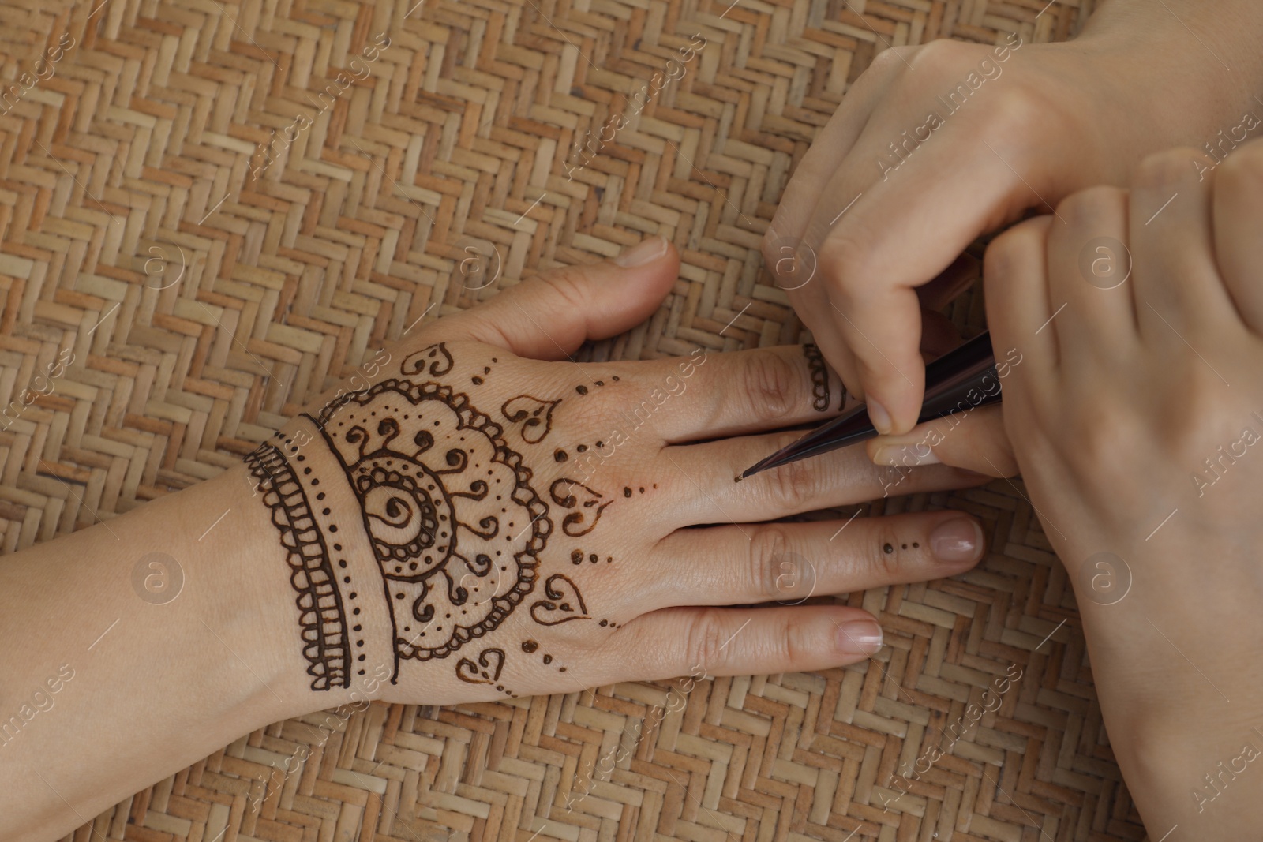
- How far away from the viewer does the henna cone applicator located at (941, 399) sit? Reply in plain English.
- Its depth is about 29.1 cm.
